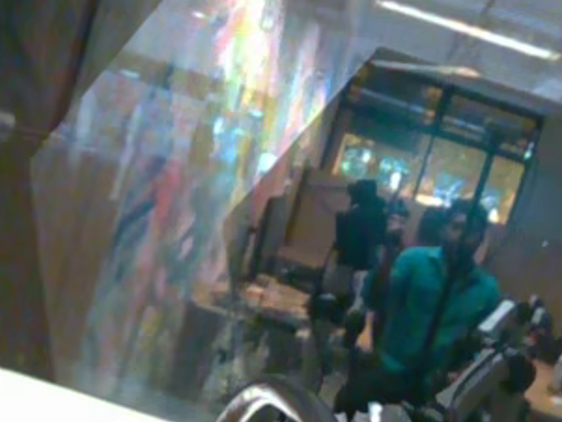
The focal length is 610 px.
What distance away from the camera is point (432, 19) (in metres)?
1.862

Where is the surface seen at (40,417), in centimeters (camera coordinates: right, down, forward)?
(-25.9, 22.4, 68.3)

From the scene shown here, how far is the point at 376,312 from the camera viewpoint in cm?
170.6

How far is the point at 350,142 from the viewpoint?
1801 millimetres

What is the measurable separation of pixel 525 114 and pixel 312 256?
81.8cm

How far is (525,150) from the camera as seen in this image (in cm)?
182.2

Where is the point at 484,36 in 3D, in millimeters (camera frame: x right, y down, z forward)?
(640, -549, 1855)

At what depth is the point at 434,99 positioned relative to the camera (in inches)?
72.36

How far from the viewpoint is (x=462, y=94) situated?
1.856 m

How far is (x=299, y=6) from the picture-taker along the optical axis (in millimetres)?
1575

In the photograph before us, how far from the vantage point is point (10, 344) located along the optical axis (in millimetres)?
936

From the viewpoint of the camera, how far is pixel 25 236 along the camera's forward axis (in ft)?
3.078

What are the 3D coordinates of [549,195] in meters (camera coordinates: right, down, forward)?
(0.830, -0.050, 1.793)
